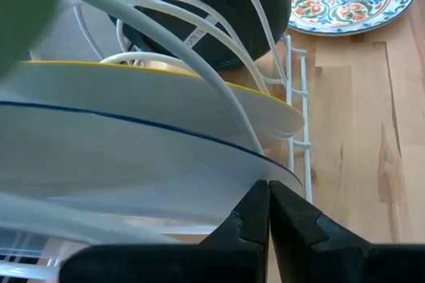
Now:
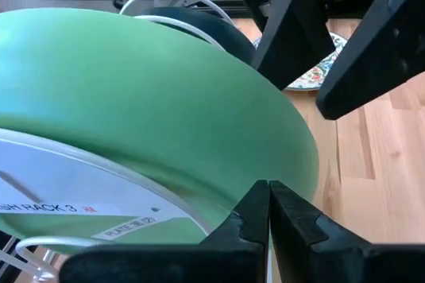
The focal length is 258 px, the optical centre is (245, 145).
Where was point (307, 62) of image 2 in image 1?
moved
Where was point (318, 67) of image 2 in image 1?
[360, 3]
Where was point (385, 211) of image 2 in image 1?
out of view
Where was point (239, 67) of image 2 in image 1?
moved
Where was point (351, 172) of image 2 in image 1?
[414, 137]
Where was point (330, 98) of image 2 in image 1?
moved
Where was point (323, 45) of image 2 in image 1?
out of view
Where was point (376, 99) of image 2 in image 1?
out of view
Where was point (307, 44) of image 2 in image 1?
out of view
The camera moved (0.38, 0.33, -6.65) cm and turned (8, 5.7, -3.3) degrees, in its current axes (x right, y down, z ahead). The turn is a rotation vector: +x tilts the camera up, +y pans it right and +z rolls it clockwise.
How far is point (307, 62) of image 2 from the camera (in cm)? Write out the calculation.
Match in image 1: it moved, so can't triangulate
Depth ≈ 14.1 cm
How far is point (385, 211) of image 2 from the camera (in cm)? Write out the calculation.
Match in image 1: out of view, so can't triangulate
Depth ≈ 30.3 cm
